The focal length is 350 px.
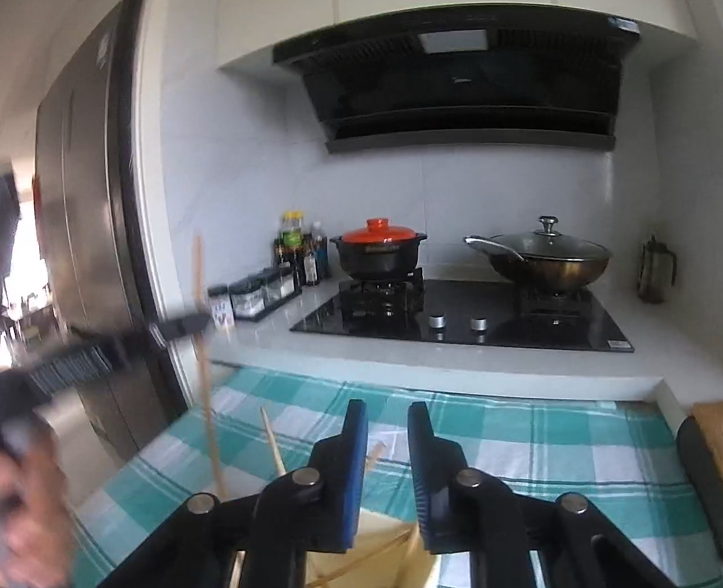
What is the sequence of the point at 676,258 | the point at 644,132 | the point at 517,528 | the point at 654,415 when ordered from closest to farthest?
the point at 517,528, the point at 654,415, the point at 676,258, the point at 644,132

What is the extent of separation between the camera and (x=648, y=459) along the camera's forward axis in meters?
0.324

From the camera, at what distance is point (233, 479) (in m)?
0.424

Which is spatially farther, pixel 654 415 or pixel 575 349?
pixel 575 349

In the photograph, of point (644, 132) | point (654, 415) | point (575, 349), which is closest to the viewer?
point (654, 415)

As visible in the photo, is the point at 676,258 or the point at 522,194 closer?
the point at 676,258

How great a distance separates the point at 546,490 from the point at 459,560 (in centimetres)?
15.2

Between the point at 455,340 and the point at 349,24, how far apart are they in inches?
29.84

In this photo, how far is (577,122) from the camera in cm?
72.7

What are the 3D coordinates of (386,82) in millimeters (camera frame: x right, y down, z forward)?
(59, -581, 818)

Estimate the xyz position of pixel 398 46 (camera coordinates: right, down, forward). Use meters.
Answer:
(0.078, -0.614, 0.690)

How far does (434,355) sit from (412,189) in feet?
2.087

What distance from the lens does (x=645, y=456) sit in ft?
1.087

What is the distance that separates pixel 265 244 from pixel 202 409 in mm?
617

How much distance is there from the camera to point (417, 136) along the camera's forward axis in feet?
3.057

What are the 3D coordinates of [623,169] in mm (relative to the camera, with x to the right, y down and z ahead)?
(787, -403, 779)

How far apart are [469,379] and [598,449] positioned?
0.829 feet

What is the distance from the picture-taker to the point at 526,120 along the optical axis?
0.786m

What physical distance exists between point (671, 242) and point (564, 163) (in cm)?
40.3

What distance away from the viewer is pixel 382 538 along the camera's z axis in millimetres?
223

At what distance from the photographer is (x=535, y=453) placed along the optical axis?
0.407m

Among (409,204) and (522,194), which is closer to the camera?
(522,194)

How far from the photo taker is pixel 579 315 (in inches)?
26.15
